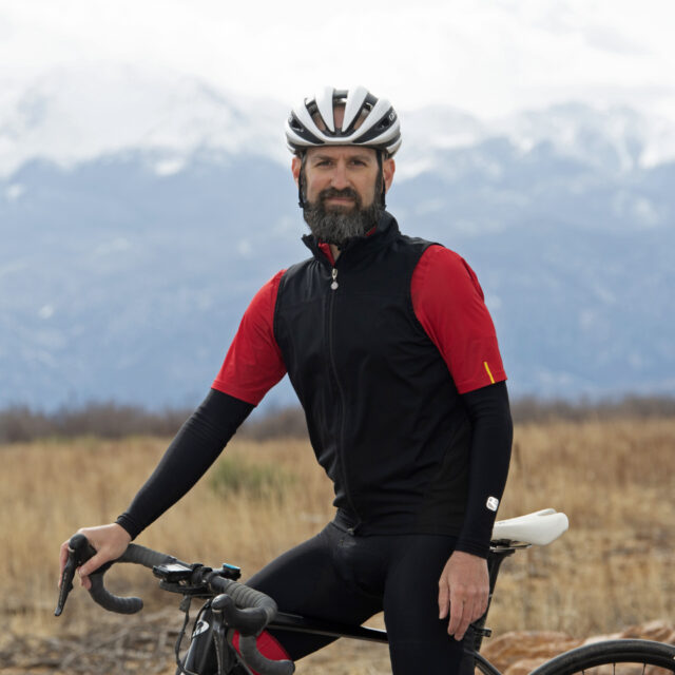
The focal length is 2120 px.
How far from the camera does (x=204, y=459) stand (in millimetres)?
5633

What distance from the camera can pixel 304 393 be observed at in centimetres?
546

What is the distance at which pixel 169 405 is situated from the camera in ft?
205

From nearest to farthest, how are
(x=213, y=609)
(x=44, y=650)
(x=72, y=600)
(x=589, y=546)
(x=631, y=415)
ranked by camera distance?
(x=213, y=609) → (x=44, y=650) → (x=72, y=600) → (x=589, y=546) → (x=631, y=415)

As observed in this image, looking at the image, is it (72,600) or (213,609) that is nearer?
(213,609)

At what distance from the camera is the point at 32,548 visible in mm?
16672

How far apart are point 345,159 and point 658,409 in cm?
5990

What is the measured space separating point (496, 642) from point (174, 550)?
25.6ft

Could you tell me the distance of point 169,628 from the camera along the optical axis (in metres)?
12.3

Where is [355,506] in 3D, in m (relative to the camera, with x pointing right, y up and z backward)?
(0.05, -0.42, -5.25)

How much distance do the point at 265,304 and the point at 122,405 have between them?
180 feet

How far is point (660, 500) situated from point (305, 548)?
61.8 feet

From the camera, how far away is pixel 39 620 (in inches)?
500

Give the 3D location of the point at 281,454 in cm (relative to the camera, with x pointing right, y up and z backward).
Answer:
(-89, -183, -3337)

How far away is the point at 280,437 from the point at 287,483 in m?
25.6

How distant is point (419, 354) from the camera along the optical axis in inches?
202

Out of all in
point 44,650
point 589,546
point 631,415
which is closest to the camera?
point 44,650

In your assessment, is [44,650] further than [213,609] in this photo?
Yes

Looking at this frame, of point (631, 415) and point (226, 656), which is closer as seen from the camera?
point (226, 656)

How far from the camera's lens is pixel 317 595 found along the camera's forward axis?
538cm

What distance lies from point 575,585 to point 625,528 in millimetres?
6294

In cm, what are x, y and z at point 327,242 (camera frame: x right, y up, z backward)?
(-3, 24, -545)

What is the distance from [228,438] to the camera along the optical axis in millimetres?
5684
